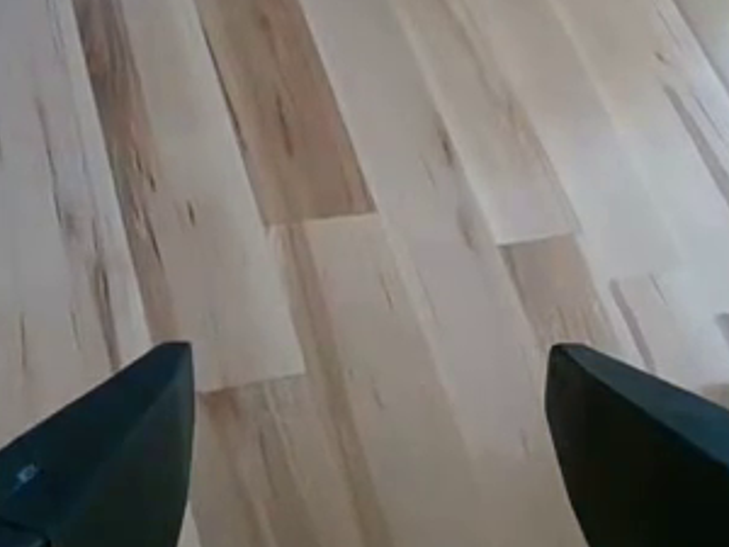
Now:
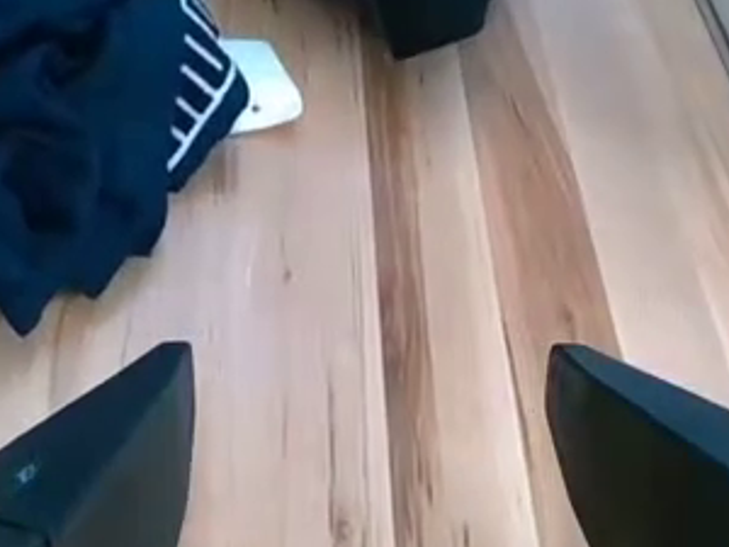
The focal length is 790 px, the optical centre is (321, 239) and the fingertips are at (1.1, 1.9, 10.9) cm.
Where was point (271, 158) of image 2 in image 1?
out of view
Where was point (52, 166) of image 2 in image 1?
out of view
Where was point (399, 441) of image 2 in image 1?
[116, 142]
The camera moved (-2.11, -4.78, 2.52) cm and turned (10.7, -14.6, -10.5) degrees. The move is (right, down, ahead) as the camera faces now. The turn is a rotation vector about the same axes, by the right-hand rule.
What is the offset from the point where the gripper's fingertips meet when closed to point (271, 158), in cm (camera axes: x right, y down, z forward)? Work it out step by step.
Same point in image 1: out of view, so can't triangulate
Depth by eye ≈ 28.3 cm
Right of the camera = (x - centre x) * depth / focal length = (271 - 321) * 28.3 / 790 = -1.8 cm
Down from the camera = (y - centre y) * depth / focal length = (158 - 239) * 28.3 / 790 = -2.9 cm
From the fingertips = (right, down, depth) - fingertips = (-1.8, -2.9, 28.3) - (1.1, 1.9, 10.9) = (-2.9, -4.8, 17.4) cm
Would closing now pinch that exact spot? no
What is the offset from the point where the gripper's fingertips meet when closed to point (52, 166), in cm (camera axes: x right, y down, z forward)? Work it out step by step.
Same point in image 1: out of view, so can't triangulate
Depth by eye ≈ 20.4 cm
Right of the camera = (x - centre x) * depth / focal length = (52 - 321) * 20.4 / 790 = -6.9 cm
Down from the camera = (y - centre y) * depth / focal length = (166 - 239) * 20.4 / 790 = -1.9 cm
From the fingertips = (right, down, depth) - fingertips = (-6.9, -1.9, 20.4) - (1.1, 1.9, 10.9) = (-8.0, -3.8, 9.5) cm
Would closing now pinch that exact spot? no
